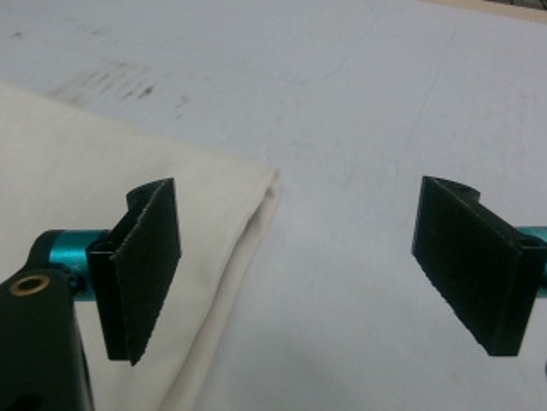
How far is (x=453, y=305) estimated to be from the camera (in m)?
0.09

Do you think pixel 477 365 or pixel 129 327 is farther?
pixel 477 365

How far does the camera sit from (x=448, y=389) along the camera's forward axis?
5.75 inches

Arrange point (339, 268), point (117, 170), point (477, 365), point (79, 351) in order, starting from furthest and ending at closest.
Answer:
point (117, 170) > point (339, 268) > point (477, 365) > point (79, 351)

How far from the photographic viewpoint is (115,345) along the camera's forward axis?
7.3 cm

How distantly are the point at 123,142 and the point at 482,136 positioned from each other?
0.23 meters

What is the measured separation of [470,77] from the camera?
292mm

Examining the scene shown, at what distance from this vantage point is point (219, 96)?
275mm

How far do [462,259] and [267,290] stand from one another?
100 mm

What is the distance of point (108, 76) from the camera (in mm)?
294

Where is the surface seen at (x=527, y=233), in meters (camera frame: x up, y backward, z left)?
(-0.006, -0.078, -0.052)

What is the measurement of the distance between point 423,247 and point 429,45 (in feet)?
0.93

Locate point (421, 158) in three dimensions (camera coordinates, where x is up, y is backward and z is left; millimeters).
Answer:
(29, -232, -91)

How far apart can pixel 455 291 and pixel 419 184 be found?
13.8cm

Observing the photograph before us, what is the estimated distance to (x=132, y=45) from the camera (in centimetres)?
32.9

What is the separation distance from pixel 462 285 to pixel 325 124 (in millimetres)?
181

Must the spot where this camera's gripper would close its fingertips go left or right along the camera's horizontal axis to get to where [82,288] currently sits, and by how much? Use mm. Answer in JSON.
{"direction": "left", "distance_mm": 43}

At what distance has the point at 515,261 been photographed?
0.07 metres

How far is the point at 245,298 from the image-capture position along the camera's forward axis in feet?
0.56

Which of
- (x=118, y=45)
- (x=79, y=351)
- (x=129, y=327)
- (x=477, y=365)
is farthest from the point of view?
(x=118, y=45)

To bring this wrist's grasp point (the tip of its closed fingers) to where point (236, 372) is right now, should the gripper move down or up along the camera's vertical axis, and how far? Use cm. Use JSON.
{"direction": "down", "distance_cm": 6.1}

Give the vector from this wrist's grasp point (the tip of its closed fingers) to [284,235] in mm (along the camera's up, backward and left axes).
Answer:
(-9, -80, -1)

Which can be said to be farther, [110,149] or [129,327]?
[110,149]

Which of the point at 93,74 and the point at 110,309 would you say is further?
the point at 93,74

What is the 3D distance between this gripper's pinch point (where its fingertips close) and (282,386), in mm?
72

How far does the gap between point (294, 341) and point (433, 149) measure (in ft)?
0.50

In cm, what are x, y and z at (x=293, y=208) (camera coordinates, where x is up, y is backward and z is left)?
(-0.1, -20.5, -1.1)
